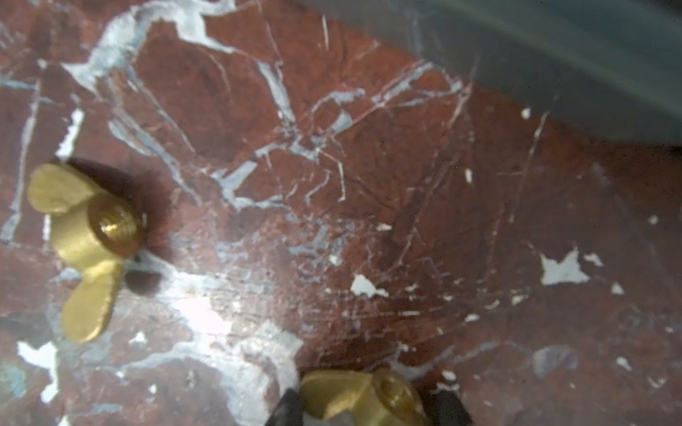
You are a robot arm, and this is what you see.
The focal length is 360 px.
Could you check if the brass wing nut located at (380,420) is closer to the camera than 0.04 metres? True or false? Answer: False.
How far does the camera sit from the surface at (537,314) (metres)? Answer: 0.090 metres.
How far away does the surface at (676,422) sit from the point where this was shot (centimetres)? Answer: 9.2 centimetres.
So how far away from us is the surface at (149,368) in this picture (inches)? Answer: 4.0 inches.
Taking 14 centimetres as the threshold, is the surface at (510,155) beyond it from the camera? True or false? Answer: False.
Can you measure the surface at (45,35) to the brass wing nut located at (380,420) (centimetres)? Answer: 11.5 centimetres.
